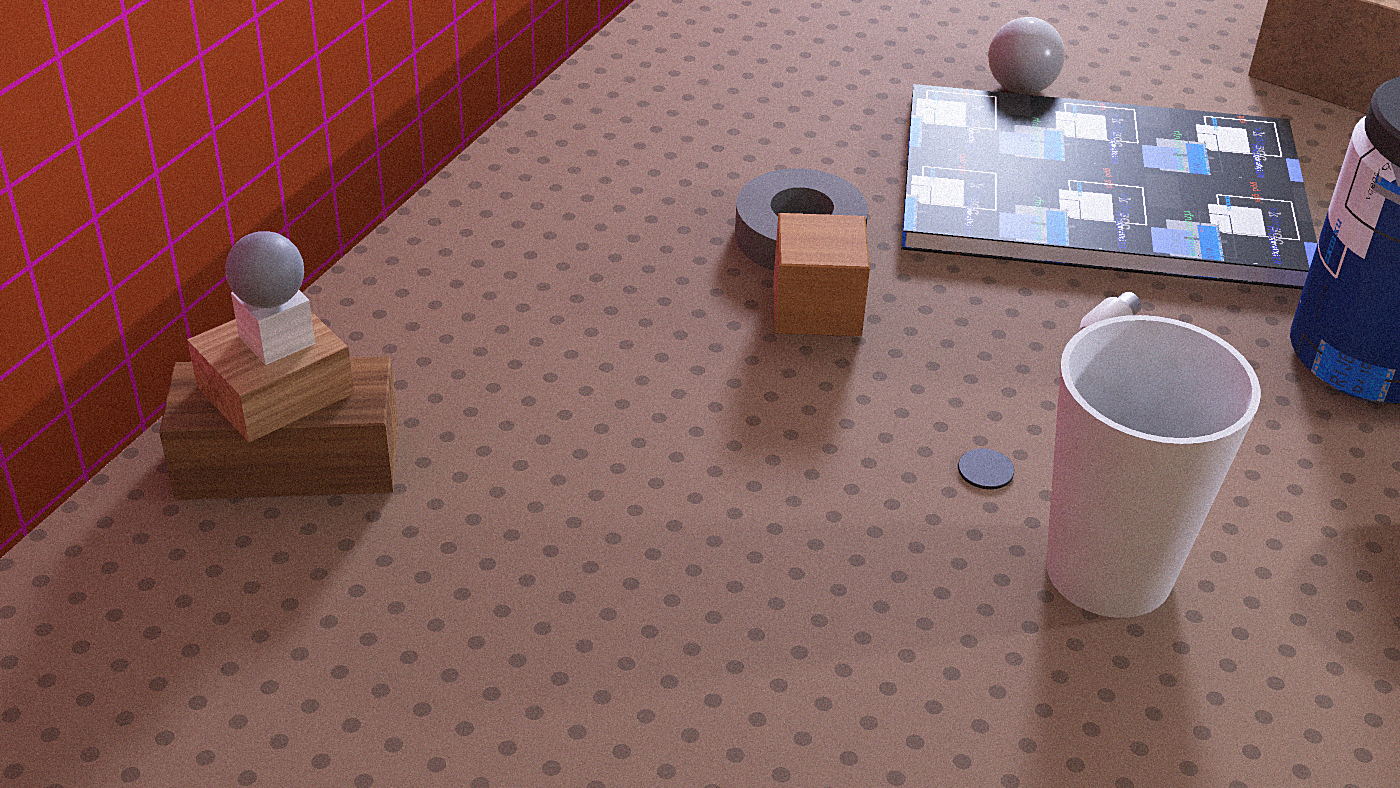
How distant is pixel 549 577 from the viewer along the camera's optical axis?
73.4 centimetres

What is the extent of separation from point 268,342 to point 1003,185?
1.325ft

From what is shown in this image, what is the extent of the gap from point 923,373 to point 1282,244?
210mm

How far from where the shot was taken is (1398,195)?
762mm

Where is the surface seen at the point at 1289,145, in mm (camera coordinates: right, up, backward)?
(319, 134, -973)

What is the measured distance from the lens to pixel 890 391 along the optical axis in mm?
828

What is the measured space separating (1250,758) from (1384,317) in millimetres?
230

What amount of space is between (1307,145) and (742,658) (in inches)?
19.51

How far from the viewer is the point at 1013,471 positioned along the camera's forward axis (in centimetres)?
78.7

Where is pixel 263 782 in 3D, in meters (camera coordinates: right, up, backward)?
(-0.159, -0.141, -0.653)

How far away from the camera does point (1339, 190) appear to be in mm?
798

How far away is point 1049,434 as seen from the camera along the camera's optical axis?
0.809 m

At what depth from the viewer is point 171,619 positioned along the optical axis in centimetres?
71.0

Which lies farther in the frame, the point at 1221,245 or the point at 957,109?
the point at 957,109

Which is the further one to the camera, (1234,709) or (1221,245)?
(1221,245)

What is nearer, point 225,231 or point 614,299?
point 614,299

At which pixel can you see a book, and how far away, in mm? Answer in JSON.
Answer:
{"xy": [1106, 187], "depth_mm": 937}

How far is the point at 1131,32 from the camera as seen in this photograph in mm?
1084

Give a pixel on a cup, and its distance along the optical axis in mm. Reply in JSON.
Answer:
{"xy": [1132, 477], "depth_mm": 666}
